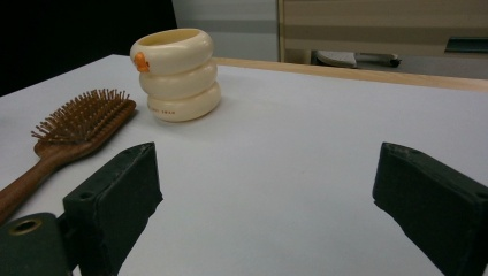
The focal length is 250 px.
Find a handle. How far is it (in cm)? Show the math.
Pixel: (17, 192)
Edges: (15, 180), (30, 195)
Size in the image = sqrt((30 - 15)**2 + (195 - 180)**2) = 21 px
Physical size ~ 2.0 cm
Distance = focal length * physical size / size in the image = 250 * 2.0 / 21 = 23.8 cm
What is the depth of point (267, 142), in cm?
27.4
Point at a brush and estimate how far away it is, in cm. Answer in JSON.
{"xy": [78, 128], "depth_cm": 29.1}
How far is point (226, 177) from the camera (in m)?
0.24
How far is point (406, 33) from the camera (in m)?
1.17
